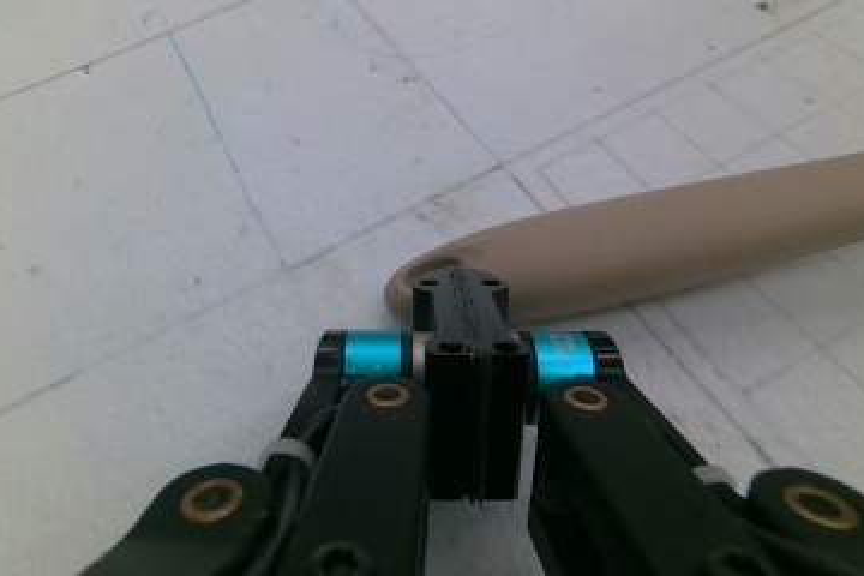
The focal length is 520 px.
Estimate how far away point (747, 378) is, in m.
0.10
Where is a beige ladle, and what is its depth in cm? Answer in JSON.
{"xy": [608, 253], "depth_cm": 9.4}
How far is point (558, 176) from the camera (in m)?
0.14
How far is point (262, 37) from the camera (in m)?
0.19
